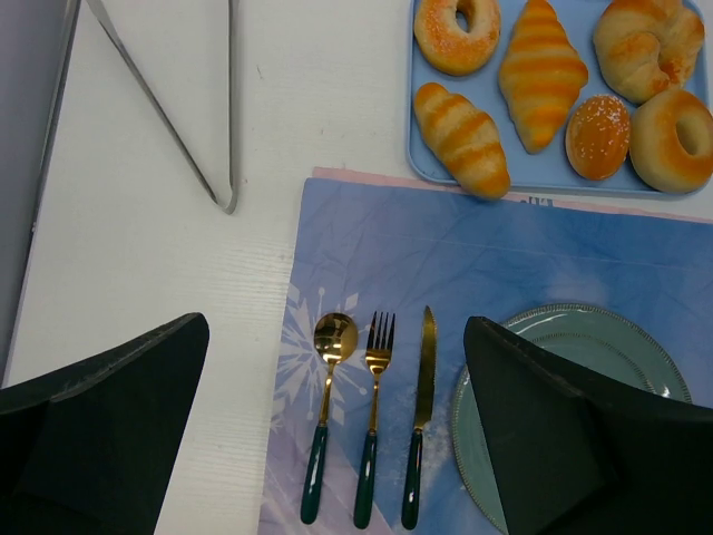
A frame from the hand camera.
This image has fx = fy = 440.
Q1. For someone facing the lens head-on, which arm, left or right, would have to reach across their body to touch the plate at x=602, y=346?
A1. right

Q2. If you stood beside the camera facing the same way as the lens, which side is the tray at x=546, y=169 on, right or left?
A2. right

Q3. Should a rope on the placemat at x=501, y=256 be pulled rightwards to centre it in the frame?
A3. no

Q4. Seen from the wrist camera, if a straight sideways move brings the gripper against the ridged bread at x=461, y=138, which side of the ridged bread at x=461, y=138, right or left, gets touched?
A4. left

